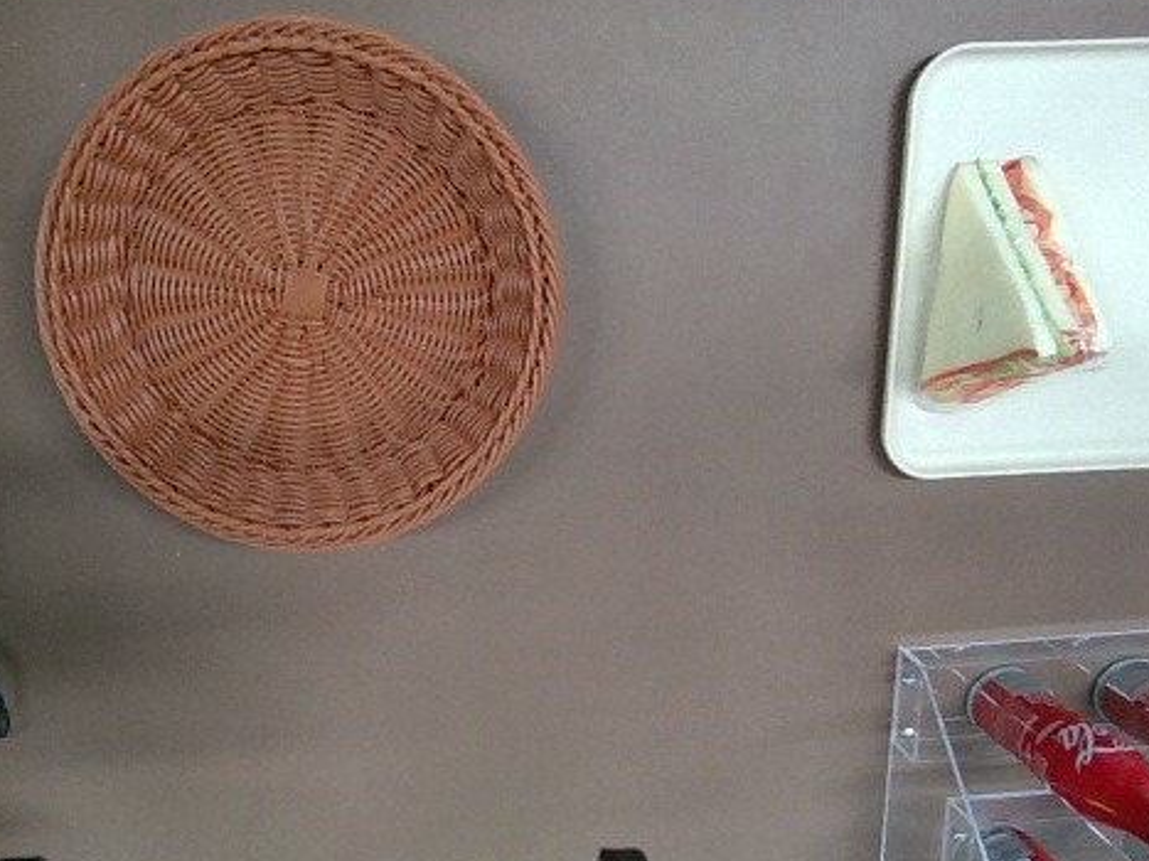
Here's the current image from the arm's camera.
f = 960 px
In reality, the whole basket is 0.290 m wide.
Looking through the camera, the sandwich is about 0.534 m away.
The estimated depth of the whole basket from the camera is 0.562 m.
